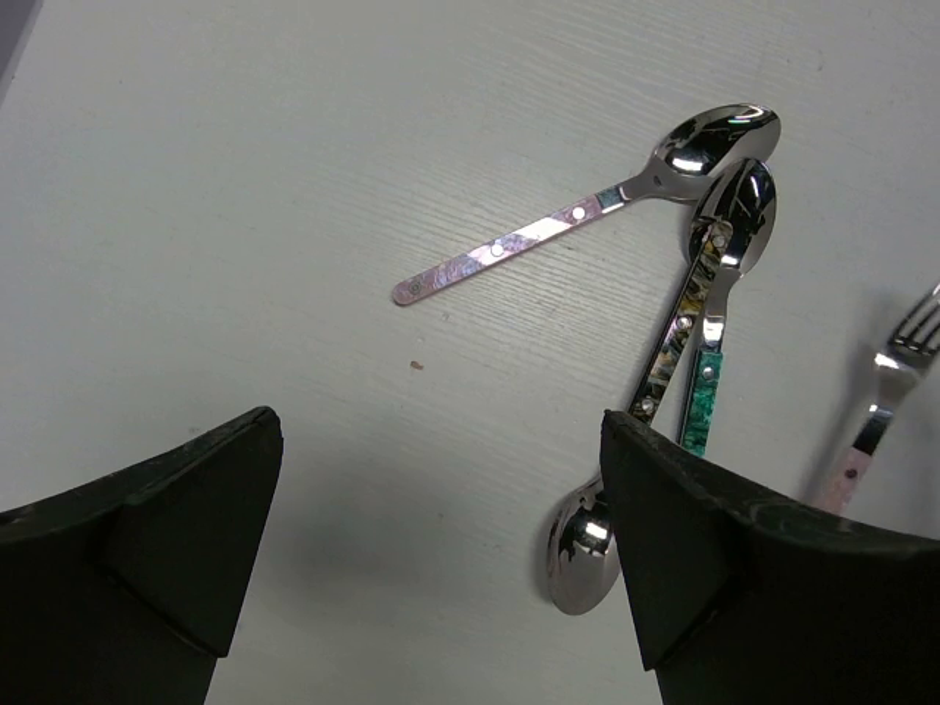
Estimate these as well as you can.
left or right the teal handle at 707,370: Right
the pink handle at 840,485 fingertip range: 26.7 centimeters
